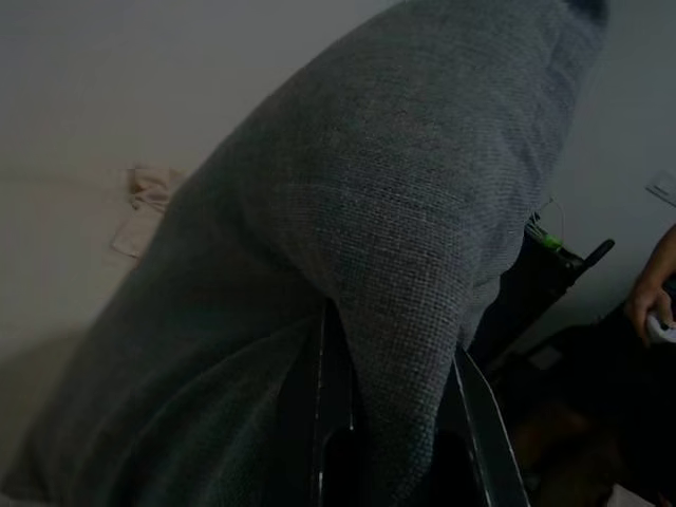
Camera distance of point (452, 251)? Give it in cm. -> 7.6
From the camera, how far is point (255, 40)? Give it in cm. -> 88.7
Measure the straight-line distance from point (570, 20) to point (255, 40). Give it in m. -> 0.880
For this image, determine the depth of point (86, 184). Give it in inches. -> 34.2
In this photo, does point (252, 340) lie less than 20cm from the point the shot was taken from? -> Yes
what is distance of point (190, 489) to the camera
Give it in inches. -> 3.8
